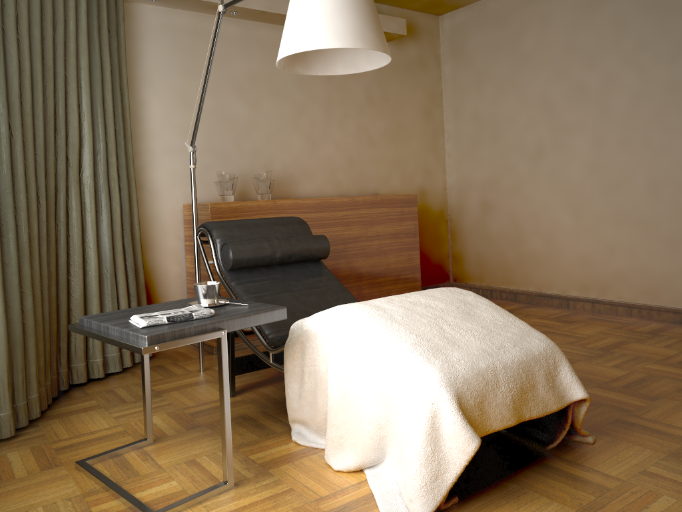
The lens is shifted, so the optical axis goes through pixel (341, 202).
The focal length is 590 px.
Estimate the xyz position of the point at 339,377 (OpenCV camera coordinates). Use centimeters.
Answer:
(-1, 57, 193)

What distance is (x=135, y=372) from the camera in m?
3.17

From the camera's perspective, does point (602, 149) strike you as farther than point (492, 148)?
No

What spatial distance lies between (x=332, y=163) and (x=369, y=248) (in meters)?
0.77

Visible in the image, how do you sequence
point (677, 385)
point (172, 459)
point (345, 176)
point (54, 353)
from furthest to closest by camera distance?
point (345, 176), point (54, 353), point (677, 385), point (172, 459)

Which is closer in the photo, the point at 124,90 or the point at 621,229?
the point at 124,90

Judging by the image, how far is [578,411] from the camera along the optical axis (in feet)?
6.36

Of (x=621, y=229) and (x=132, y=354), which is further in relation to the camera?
(x=621, y=229)

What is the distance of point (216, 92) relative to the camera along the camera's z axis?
3.98 metres

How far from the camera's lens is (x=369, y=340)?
6.07 ft

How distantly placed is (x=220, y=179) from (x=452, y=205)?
2345mm

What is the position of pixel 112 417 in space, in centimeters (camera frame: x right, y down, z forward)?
(-97, 91, 250)

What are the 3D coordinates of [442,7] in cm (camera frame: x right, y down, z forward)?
(87, -166, 502)

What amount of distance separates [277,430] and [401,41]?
11.8ft

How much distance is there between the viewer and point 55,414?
2572 mm

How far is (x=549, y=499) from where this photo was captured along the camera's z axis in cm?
167

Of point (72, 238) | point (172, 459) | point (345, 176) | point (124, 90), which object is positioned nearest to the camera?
point (172, 459)

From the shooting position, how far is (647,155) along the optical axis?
3.83m

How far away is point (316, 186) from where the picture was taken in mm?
4439

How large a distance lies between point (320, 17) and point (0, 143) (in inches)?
54.7

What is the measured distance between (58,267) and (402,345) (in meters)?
1.87

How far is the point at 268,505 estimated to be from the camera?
1.71 m

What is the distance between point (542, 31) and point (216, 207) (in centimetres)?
277
